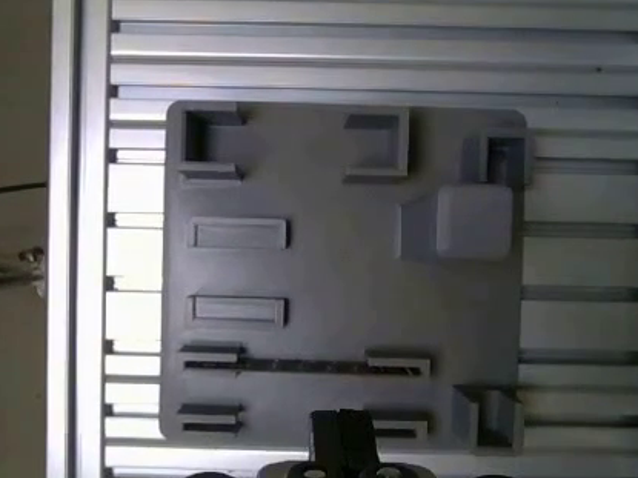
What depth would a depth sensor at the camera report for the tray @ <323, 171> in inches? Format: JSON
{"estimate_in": 14}

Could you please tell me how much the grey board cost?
Sorry, the photo can't tell me that.

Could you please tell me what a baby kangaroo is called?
A joey.

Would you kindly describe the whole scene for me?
A grey board with rounded corners rests on a silvery surface made of parallel metal bars. Various raised holders and rectangular frames stand on the board, along with a blocky grey shape towards the right. Dark gripper fingers reach in from the bottom edge, and a metal rail runs down the left side.

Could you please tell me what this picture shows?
It shows a grey fixture board with raised brackets and slots, lying on a ridged metal surface and seen from above, with a dark gripper at the bottom edge.

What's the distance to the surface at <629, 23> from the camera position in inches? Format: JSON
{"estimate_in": 15}

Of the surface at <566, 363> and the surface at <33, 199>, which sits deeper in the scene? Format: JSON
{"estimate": "surface at <33, 199>"}

